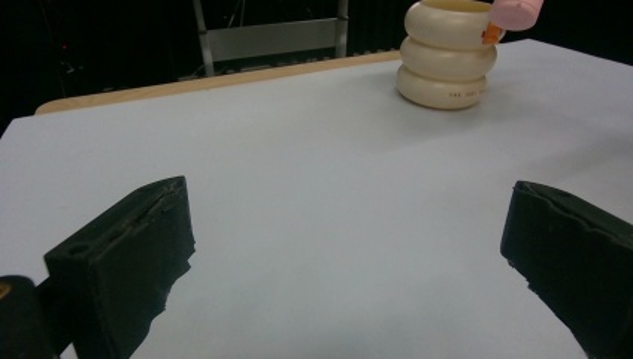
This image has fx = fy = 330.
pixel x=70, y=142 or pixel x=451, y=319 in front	pixel x=451, y=319
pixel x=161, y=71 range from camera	162.3 cm
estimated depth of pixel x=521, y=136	32.0 cm
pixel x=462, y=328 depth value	16.4 cm
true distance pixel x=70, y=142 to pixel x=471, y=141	38.0 cm
